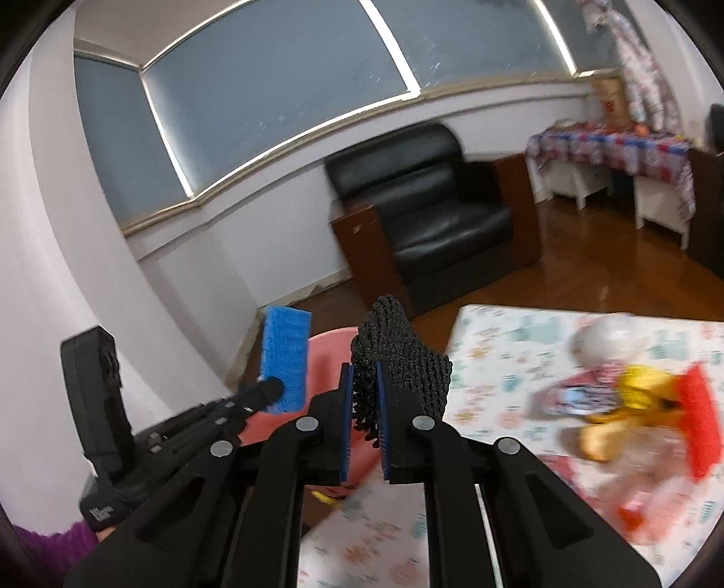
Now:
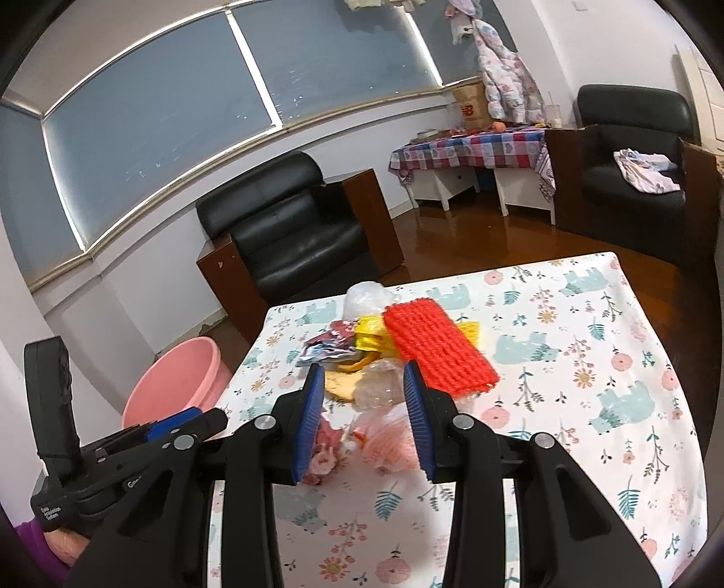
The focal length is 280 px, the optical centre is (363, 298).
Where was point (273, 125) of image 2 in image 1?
[408, 91]
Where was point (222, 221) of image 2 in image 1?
[355, 183]
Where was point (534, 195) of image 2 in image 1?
[670, 213]
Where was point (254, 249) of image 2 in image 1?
[390, 218]
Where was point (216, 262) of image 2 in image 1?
[351, 225]
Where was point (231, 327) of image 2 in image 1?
[347, 292]
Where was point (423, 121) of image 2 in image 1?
[560, 109]
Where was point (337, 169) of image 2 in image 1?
[475, 146]
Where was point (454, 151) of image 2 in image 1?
[596, 148]
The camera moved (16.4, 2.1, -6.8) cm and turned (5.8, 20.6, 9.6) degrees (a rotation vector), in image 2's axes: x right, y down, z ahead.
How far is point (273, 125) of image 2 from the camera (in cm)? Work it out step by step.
In image 1: (408, 91)
Lens distortion: too large to triangulate
Depth by eye ≈ 153.9 cm
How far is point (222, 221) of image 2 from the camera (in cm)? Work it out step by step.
In image 1: (355, 183)
Lens distortion: too large to triangulate
Depth by eye ≈ 143.4 cm
